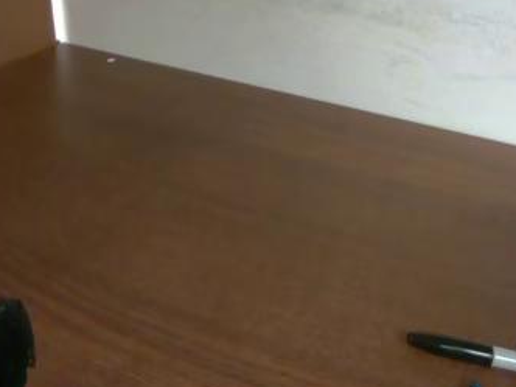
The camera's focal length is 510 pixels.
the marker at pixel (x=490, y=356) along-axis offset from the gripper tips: 14.7 cm
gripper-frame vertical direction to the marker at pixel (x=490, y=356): down
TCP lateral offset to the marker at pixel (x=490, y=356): 12.7 cm to the right
